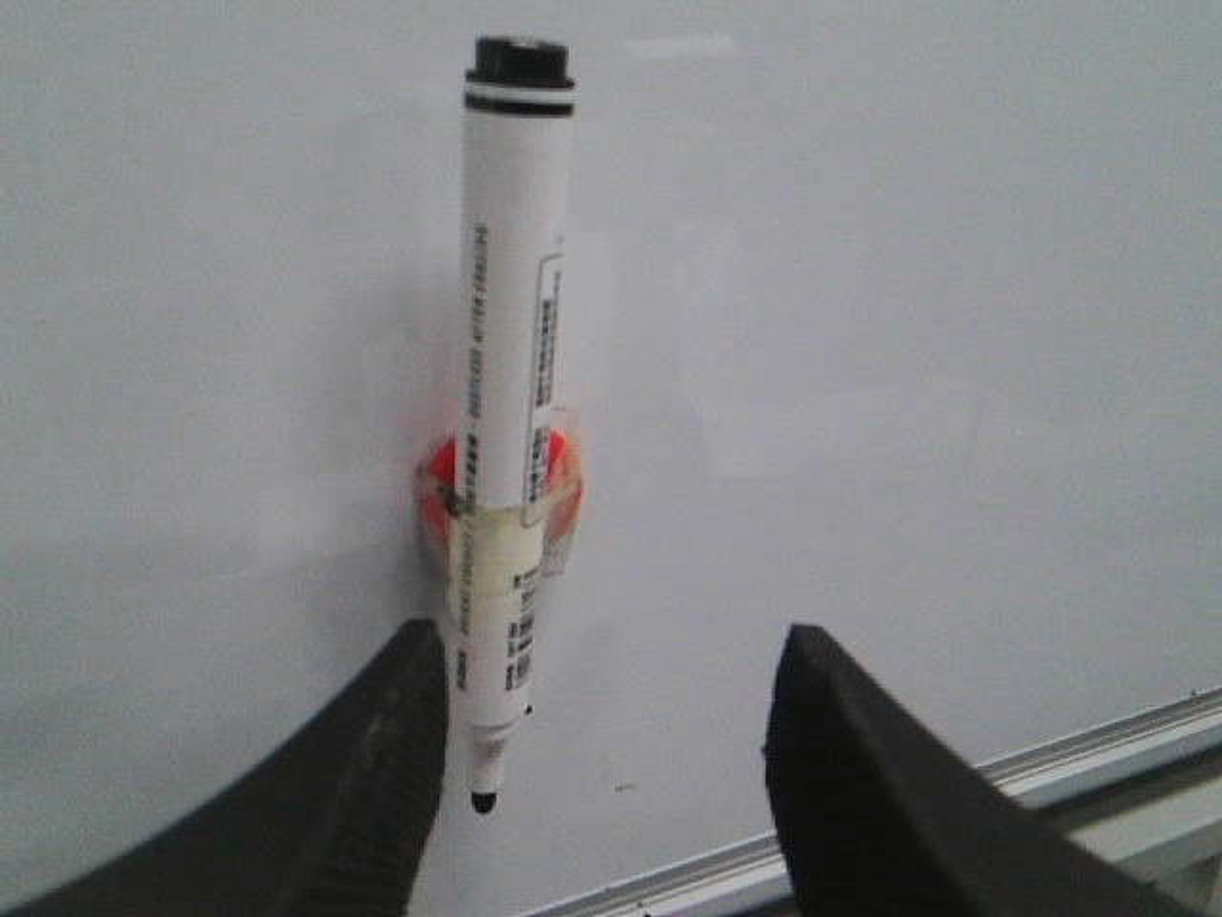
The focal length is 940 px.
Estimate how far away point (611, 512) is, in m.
0.199
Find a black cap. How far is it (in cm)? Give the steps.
Location: (506, 62)
Edge pixels: (475, 57), (567, 66)
Size in pixels = √((567 − 475)² + (66 − 57)²) = 92 px
Physical size ≈ 1.2 cm
Distance = focal length × physical size ÷ size in pixels = 940 × 1.2 ÷ 92 = 12.3 cm
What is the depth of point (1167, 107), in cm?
20.4
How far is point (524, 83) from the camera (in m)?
0.127
